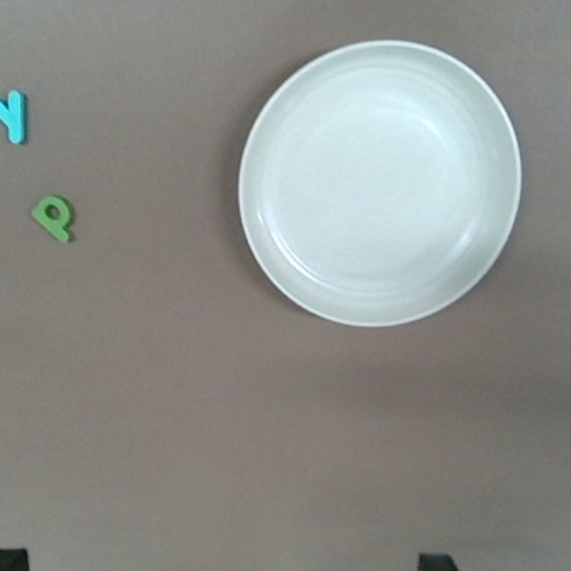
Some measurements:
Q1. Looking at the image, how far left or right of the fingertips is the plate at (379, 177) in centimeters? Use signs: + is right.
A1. 9.1

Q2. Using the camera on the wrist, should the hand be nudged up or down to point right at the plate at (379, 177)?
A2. up

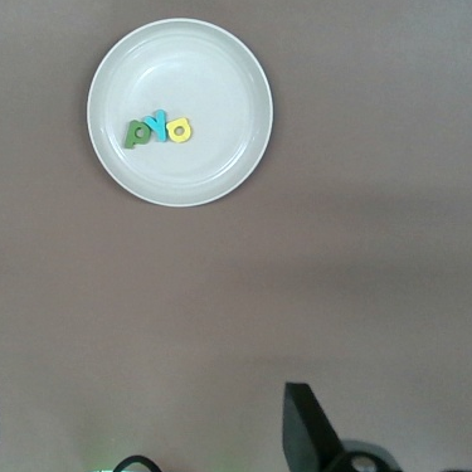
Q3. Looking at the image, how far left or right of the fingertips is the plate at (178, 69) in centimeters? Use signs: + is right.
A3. 1.6

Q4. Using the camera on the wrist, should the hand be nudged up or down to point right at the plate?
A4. up

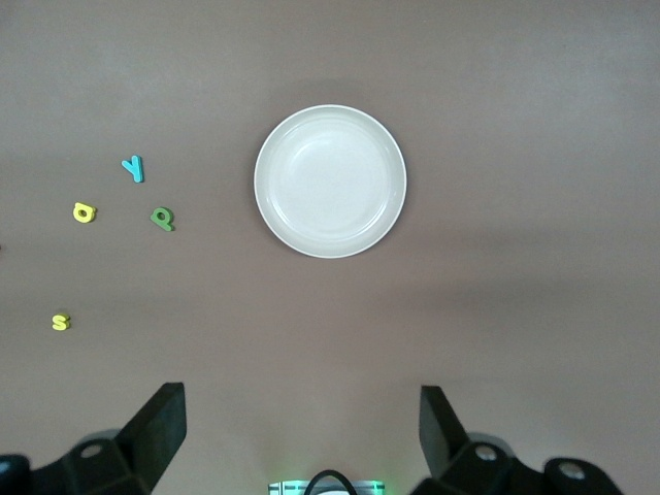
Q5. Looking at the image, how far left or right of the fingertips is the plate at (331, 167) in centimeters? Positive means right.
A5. 1.3

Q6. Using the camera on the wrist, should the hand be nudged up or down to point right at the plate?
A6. up

